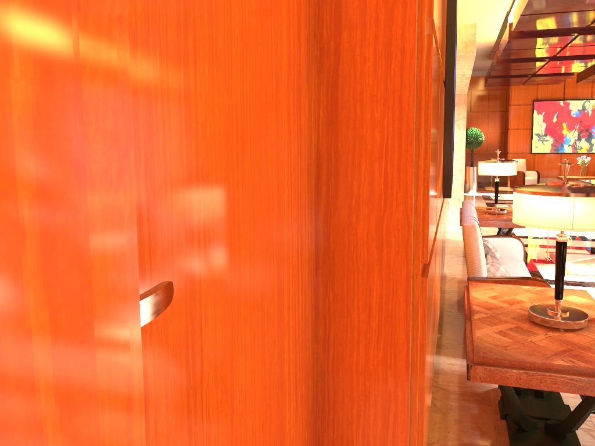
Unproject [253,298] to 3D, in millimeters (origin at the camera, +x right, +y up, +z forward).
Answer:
(-106, -229, 1222)

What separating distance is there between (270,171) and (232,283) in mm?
334

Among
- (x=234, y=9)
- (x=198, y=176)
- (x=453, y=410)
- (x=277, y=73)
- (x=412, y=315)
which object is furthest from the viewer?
(x=453, y=410)

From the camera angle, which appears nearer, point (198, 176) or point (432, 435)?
point (198, 176)

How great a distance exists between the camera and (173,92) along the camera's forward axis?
0.85m

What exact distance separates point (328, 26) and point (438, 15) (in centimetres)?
64

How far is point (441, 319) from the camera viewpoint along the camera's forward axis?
4.39m

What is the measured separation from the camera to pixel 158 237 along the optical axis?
825 millimetres

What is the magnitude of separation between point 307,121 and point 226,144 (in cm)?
61

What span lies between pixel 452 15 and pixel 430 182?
1942mm

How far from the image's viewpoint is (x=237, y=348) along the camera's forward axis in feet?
3.75

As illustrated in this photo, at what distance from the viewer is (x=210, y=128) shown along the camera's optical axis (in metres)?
0.99

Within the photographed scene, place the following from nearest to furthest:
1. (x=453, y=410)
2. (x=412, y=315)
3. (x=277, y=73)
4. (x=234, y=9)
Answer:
(x=234, y=9), (x=277, y=73), (x=412, y=315), (x=453, y=410)

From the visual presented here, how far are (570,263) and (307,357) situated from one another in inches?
226

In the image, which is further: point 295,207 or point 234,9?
point 295,207

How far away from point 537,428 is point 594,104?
656 inches

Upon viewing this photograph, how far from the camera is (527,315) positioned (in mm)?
2663

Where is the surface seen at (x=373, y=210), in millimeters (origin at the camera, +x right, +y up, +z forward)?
(248, -27, 1685)

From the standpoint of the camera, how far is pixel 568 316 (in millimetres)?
2479

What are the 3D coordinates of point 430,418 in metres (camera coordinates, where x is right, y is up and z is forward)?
(0.73, -1.18, 2.81)

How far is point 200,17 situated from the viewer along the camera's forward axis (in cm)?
94

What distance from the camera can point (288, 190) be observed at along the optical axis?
1461mm

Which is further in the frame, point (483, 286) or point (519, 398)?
point (483, 286)
